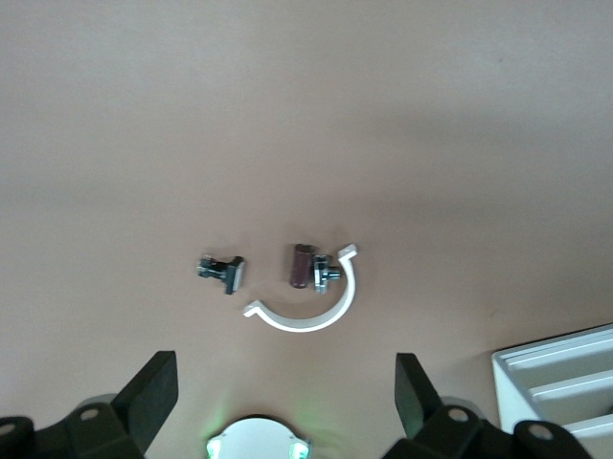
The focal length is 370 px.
What's the camera's distance to the point at (344, 221)? Measure in inches.
21
depth of the point at (88, 59)
Measure in inches.
18
Judging from the image, how far is the point at (344, 221) from the point at (319, 378)? Measure in inches.
12
Could you estimate how far the point at (585, 341) is from the camera? Measure in inches.
24
